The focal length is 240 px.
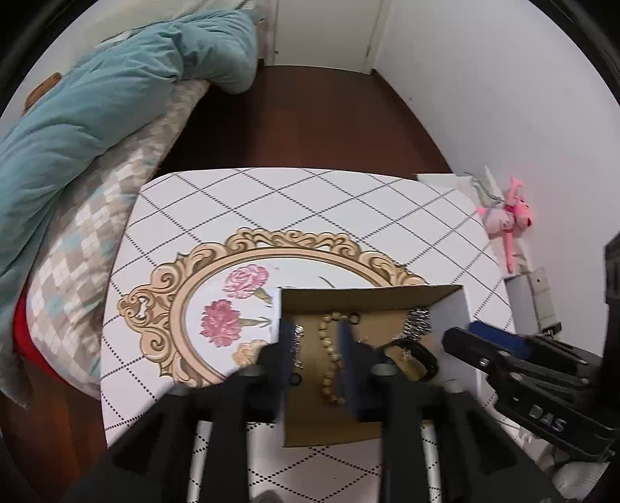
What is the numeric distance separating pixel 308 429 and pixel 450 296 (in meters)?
0.19

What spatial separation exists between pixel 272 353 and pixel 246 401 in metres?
0.03

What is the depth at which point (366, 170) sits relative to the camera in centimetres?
100.0

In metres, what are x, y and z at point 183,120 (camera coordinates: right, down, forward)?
(-0.303, -0.334, 0.424)

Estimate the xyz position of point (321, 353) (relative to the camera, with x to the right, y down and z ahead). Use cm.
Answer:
(0.9, 8.9, 22.3)

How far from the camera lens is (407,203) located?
0.33 m

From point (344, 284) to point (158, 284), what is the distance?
213mm

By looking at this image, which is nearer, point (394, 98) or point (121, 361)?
point (121, 361)

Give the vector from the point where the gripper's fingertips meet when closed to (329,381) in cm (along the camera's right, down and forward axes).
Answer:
(1.6, 7.8, 7.6)

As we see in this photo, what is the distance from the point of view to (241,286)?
24.3 cm

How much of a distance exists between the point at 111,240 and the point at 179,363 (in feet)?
0.68

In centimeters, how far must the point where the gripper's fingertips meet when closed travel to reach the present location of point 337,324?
11.2

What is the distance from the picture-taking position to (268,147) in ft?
3.22

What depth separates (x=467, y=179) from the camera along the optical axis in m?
0.73

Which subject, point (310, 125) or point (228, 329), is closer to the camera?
point (228, 329)

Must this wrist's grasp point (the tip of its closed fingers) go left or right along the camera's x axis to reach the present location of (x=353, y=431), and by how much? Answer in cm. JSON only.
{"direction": "right", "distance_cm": 3.3}

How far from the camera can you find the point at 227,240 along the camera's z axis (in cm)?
26.4

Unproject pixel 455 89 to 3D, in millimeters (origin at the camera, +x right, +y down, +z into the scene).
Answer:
(706, -859, 772)

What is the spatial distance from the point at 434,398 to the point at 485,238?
1.213 ft

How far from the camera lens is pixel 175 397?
61 millimetres

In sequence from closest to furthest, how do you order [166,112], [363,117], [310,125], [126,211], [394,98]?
[126,211]
[166,112]
[310,125]
[363,117]
[394,98]

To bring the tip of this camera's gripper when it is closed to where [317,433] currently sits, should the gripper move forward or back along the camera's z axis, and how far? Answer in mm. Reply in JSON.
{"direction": "forward", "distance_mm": 27}

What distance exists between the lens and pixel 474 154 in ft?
2.59

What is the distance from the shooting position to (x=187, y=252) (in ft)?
0.82

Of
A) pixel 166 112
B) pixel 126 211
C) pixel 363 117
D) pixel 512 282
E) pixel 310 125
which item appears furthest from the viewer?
pixel 363 117

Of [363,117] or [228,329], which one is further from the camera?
[363,117]

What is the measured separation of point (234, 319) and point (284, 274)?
2.84 inches
